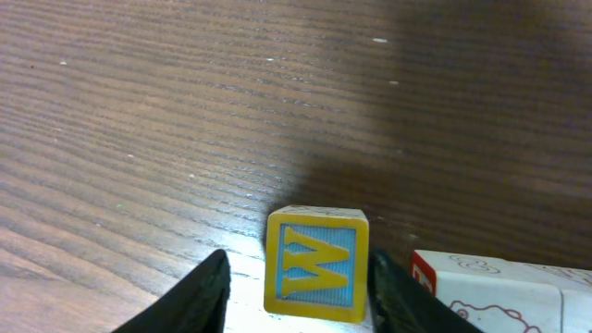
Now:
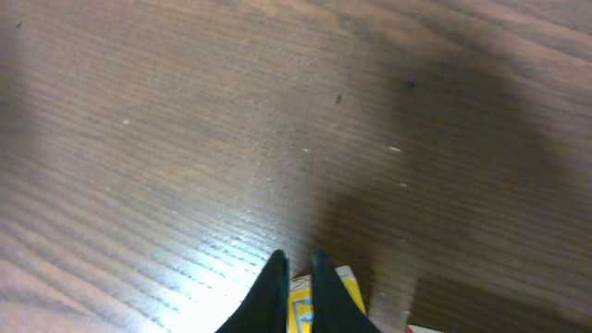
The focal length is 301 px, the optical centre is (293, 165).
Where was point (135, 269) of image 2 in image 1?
[98, 224]
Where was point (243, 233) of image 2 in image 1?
[210, 169]
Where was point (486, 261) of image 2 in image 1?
[508, 162]
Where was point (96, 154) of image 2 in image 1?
[38, 104]
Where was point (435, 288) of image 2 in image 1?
[445, 202]
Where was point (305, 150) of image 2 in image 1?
[270, 59]
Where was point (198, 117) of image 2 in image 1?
[142, 42]
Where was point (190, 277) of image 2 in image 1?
[157, 225]
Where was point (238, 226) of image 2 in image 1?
[202, 161]
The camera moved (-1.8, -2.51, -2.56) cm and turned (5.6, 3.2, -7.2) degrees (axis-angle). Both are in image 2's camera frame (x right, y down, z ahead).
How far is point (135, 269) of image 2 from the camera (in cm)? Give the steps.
Same point in image 1: (98, 224)
Lens distortion: small
With the camera's turn undone = (98, 224) rotated by (-5.6, -3.2, 7.2) degrees = (61, 230)
Parallax in x = 61 - 135 = -74 px
Pixels from centre = 61 - 293 = -232 px
Depth = (focal length * move right - pixels from centre * move ahead) / parallax = (301 * (-1.8) - (-232) * (-2.56)) / (-74) = (-541.8 - 593.92) / (-74) = -1135.72 / (-74) = 15.3 cm
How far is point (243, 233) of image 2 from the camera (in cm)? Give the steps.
Same point in image 1: (210, 169)
Lens distortion: small
With the camera's turn undone = (210, 169) rotated by (-5.6, -3.2, 7.2) degrees = (190, 187)
Parallax in x = 190 - 243 = -53 px
Pixels from centre = 190 - 293 = -103 px
Depth = (focal length * move right - pixels from centre * move ahead) / parallax = (301 * (-1.8) - (-103) * (-2.56)) / (-53) = (-541.8 - 263.68) / (-53) = -805.48 / (-53) = 15.2 cm
